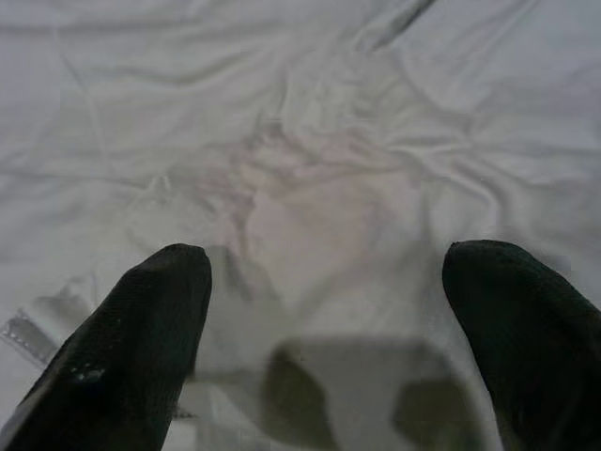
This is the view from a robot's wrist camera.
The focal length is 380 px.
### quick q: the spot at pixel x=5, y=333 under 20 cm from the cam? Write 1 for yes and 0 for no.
1

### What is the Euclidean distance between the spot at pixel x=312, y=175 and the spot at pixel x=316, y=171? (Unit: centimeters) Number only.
0.2

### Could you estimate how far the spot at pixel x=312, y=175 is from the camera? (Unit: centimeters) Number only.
12.5

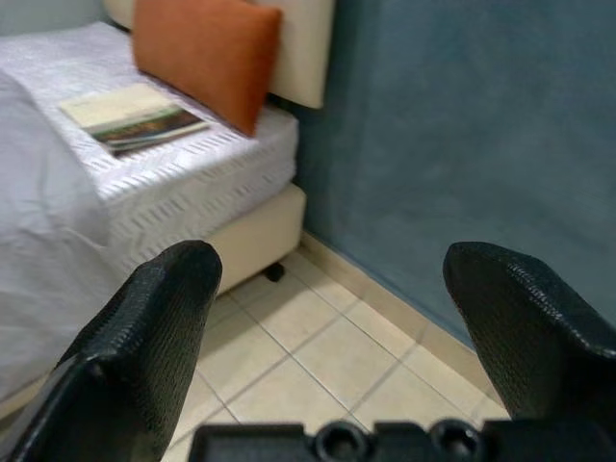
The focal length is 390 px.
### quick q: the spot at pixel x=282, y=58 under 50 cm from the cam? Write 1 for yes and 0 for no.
0

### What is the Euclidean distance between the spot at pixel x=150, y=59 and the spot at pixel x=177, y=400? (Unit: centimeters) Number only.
101.5

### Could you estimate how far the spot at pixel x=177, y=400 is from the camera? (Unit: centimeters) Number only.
7.6

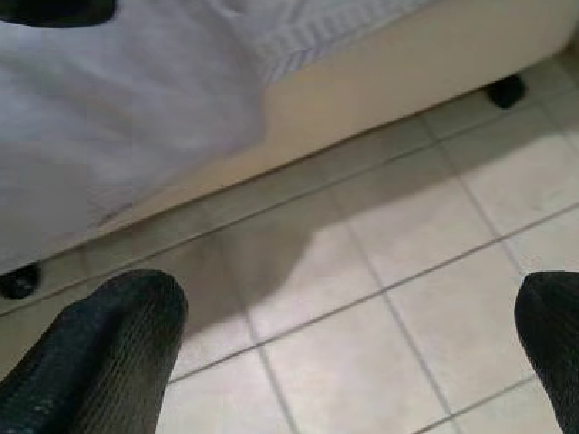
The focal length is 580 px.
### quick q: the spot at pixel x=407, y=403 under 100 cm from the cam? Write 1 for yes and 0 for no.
1

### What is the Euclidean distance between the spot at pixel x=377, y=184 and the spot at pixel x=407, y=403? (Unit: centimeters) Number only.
32.2

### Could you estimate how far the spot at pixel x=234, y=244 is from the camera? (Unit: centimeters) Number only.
83.6

